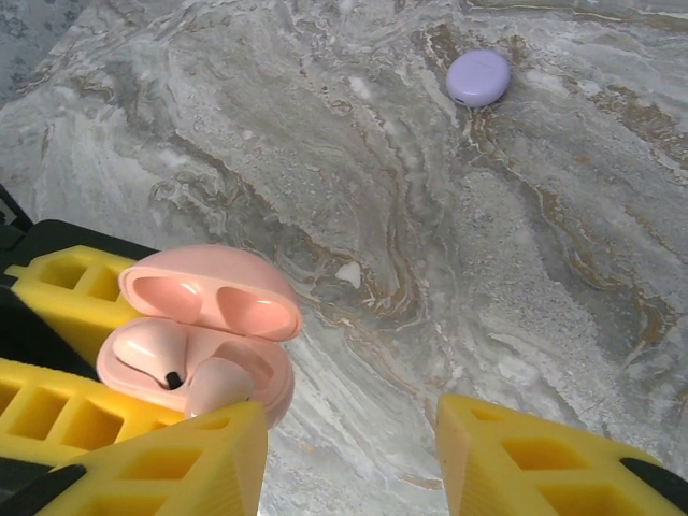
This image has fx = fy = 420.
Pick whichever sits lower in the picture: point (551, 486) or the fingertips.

Point (551, 486)

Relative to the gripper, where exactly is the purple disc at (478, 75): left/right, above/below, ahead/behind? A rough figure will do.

Right 4 inches; up 2 inches; forward 12 inches

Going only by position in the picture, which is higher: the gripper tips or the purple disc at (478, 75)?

The purple disc at (478, 75)

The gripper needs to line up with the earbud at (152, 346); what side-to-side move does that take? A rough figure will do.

Left 2 inches

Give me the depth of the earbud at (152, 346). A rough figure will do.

4 inches

